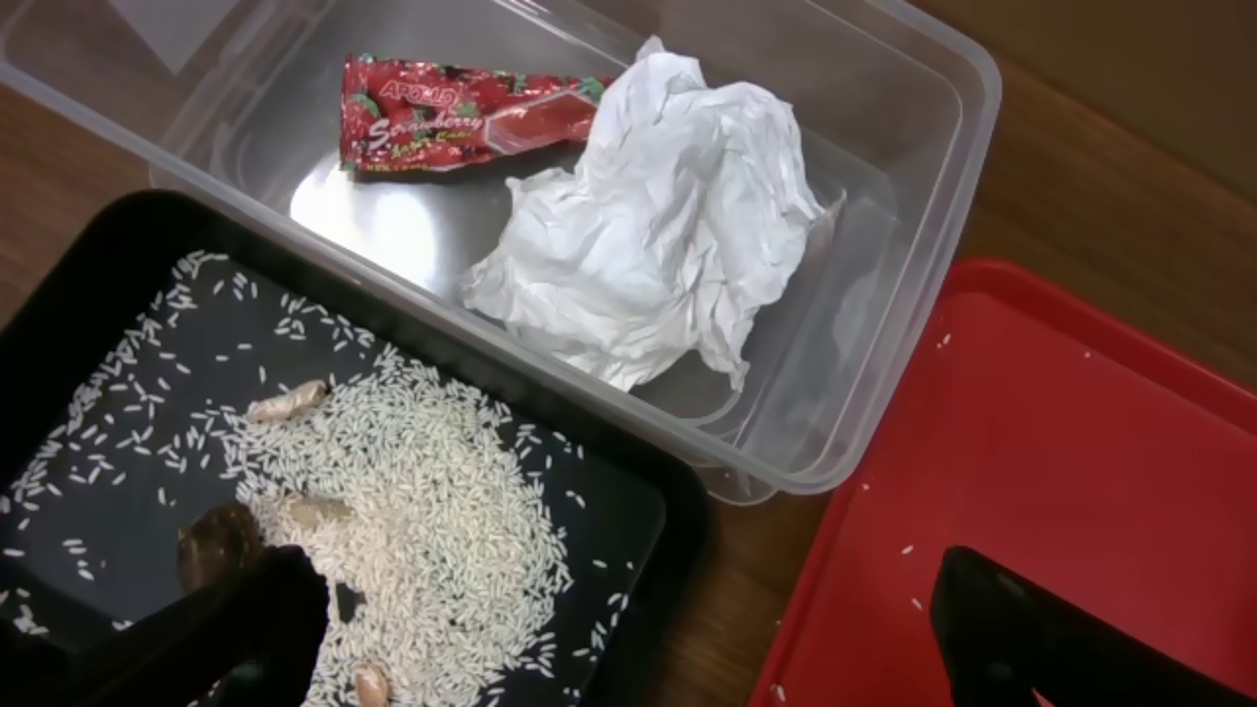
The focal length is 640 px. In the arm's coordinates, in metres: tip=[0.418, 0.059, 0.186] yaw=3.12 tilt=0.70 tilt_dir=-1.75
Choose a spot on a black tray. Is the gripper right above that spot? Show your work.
Black tray: at (658, 531)
Where the gripper would land: (568, 530)
Gap right in the image: about 0.040 m
Gap up in the image: about 0.000 m
Image right, in the arm's axes = (cos(yaw), sin(yaw)) = (cos(3.12), sin(3.12)) = (-1.000, 0.022)
Image up, in the arm's axes = (-sin(yaw), cos(yaw)) = (-0.022, -1.000)
Move = gap right * image right + gap up * image up = 0.040 * (-1.000, 0.022) + 0.000 * (-0.022, -1.000) = (-0.040, 0.001) m
Target = tip + move = (0.418, 0.059) + (-0.040, 0.001) = (0.378, 0.060) m
Distance to move = sqrt((-0.040)^2 + 0.001^2) = 0.040 m
Lined up (within 0.02 m)? 0.040 >= 0.02, so no
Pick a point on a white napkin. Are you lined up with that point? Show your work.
White napkin: at (649, 217)
Where the gripper would land: (568, 530)
Gap right in the image: about 0.027 m
Gap up in the image: about 0.129 m
Image right, in the arm's axes = (cos(yaw), sin(yaw)) = (cos(3.12), sin(3.12)) = (-1.000, 0.022)
Image up, in the arm's axes = (-sin(yaw), cos(yaw)) = (-0.022, -1.000)
Move = gap right * image right + gap up * image up = 0.027 * (-1.000, 0.022) + 0.129 * (-0.022, -1.000) = (-0.030, -0.128) m
Target = tip + move = (0.418, 0.059) + (-0.030, -0.128) = (0.388, -0.069) m
Distance to move = sqrt((-0.030)^2 + (-0.128)^2) = 0.131 m
Lined up (within 0.02 m)? 0.131 >= 0.02, so no
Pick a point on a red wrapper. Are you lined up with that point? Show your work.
Red wrapper: at (462, 114)
Where the gripper would land: (568, 530)
Gap right in the image: about -0.057 m
Gap up in the image: about 0.191 m
Image right, in the arm's axes = (cos(yaw), sin(yaw)) = (cos(3.12), sin(3.12)) = (-1.000, 0.022)
Image up, in the arm's axes = (-sin(yaw), cos(yaw)) = (-0.022, -1.000)
Move = gap right * image right + gap up * image up = -0.057 * (-1.000, 0.022) + 0.191 * (-0.022, -1.000) = (0.053, -0.192) m
Target = tip + move = (0.418, 0.059) + (0.053, -0.192) = (0.471, -0.133) m
Distance to move = sqrt(0.053^2 + (-0.192)^2) = 0.199 m
Lined up (within 0.02 m)? 0.199 >= 0.02, so no
